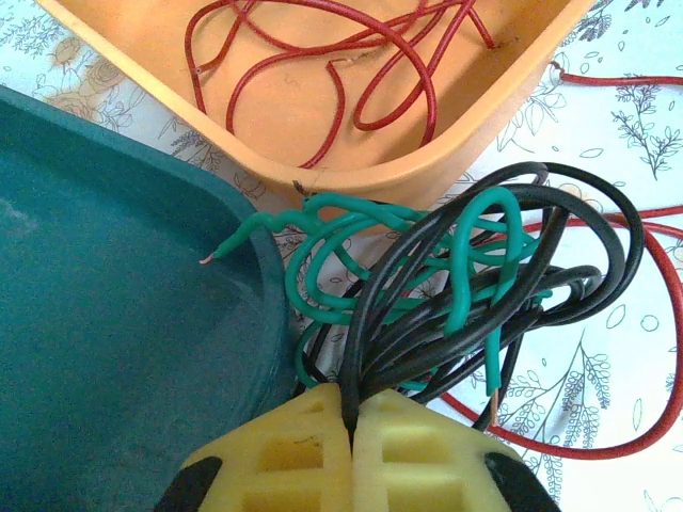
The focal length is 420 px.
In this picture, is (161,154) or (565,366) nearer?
(161,154)

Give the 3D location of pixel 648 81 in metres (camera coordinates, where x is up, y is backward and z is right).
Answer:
(0.079, -0.185, 0.136)

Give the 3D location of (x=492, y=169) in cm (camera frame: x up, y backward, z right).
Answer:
(3.9, -18.2, 6.5)

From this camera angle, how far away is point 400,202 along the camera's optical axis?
138 millimetres

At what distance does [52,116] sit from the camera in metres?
0.140

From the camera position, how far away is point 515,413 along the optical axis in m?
0.147

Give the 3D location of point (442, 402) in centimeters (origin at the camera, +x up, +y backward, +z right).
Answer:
(-5.3, -15.2, 3.6)

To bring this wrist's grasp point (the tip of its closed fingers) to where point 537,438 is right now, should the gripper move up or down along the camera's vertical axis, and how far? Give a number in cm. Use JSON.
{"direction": "down", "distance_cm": 2.9}

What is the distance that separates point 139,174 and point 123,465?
0.110 m

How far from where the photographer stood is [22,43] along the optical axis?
261mm

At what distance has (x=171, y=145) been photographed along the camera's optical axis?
214mm

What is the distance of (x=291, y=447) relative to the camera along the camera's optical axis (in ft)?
0.239

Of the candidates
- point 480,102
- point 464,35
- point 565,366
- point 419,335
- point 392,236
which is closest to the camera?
point 419,335

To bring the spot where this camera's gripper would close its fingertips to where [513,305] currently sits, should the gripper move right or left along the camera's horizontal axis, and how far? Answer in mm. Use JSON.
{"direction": "right", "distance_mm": 31}

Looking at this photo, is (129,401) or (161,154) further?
(129,401)

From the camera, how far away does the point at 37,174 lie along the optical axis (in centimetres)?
20.7

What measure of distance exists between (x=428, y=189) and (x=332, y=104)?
87mm

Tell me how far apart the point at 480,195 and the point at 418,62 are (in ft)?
0.395

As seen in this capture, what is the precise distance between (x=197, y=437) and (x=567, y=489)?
132 millimetres

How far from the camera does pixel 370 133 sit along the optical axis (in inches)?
7.66

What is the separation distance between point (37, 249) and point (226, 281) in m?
0.101

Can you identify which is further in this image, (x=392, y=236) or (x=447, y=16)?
(x=447, y=16)

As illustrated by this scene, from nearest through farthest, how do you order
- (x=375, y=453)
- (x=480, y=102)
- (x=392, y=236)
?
(x=375, y=453), (x=480, y=102), (x=392, y=236)

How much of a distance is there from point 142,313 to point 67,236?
0.061 m

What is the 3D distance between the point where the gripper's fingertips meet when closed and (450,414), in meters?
0.071

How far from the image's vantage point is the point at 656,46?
0.192 metres

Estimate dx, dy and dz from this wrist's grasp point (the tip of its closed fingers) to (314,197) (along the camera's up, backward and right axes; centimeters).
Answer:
(5.0, -1.7, -1.0)
